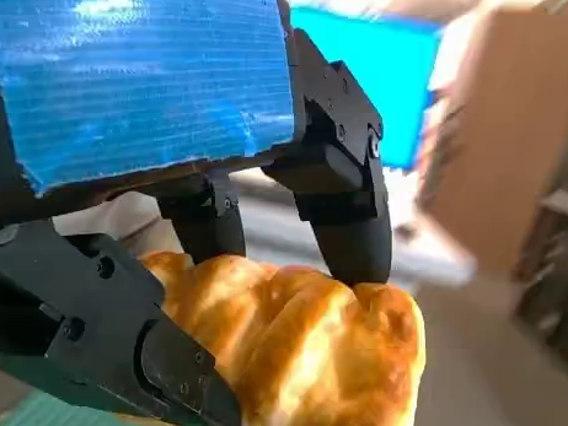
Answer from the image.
Q: Find the depth of pixel [526, 392]. [m]
A: around 2.13 m
Q: Measure the straight-line distance from pixel [564, 174] to pixel [526, 392]. [m]
A: around 1.52 m
Q: Find the real distance, not the image one, between pixel [58, 409] and pixel [497, 209]. [m]
A: around 3.31 m
Q: Check whether the distance from the camera to pixel [446, 198] exceeds 5 m. Answer yes or no.
A: no
Q: How much is the distance from pixel [53, 399] to pixel [446, 198]? [m]
A: around 3.41 m
